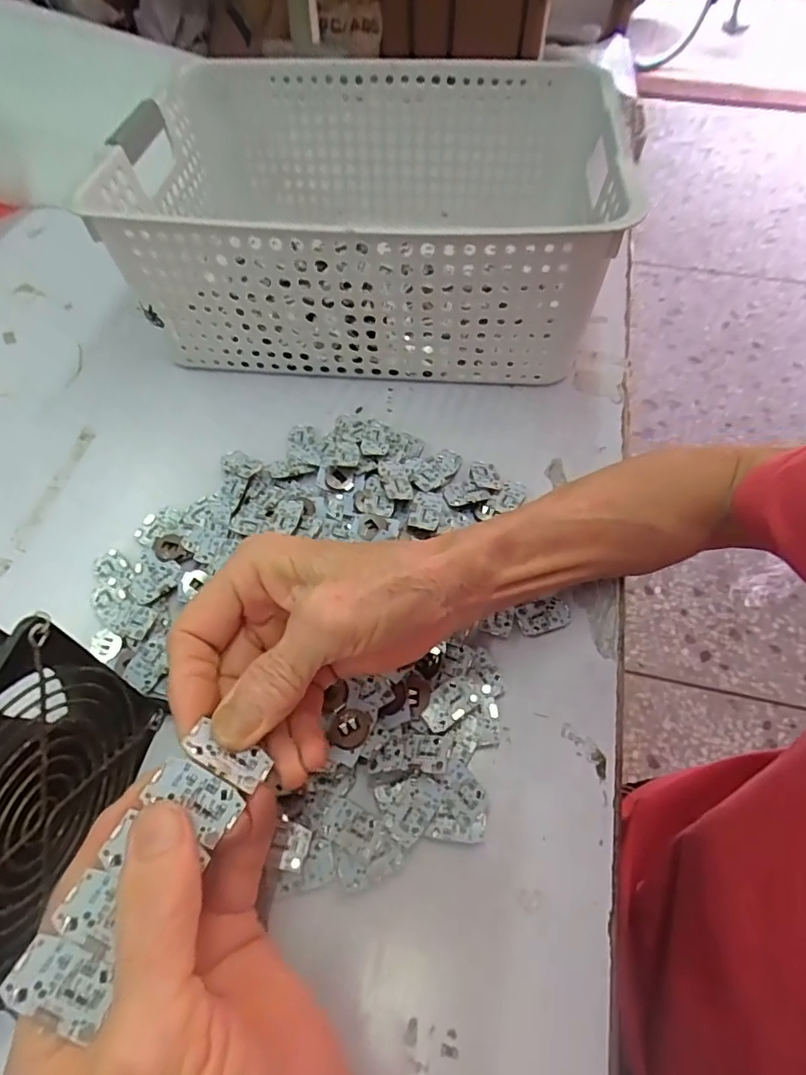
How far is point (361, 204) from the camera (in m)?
0.38
